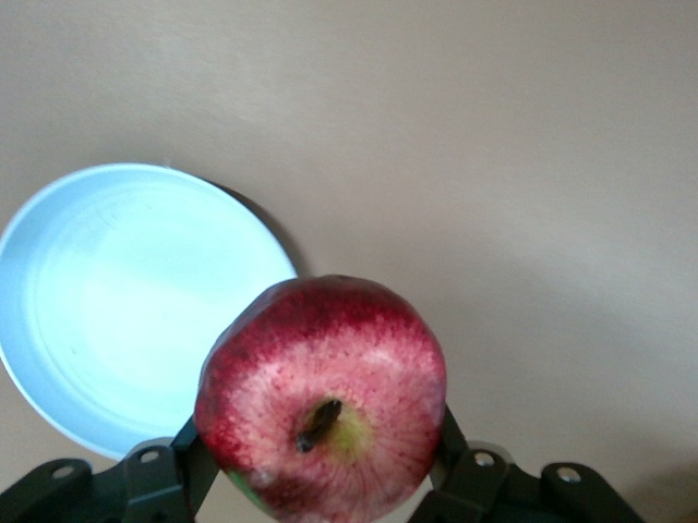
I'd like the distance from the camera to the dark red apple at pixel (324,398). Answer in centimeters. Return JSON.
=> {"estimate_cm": 11.2}
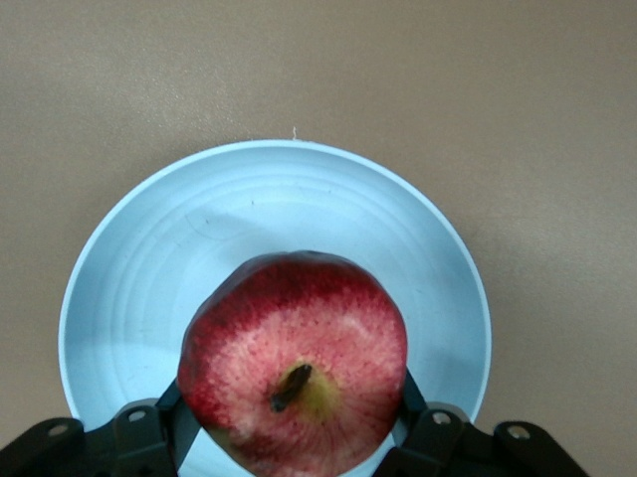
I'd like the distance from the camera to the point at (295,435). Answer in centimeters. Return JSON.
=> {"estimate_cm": 10.9}
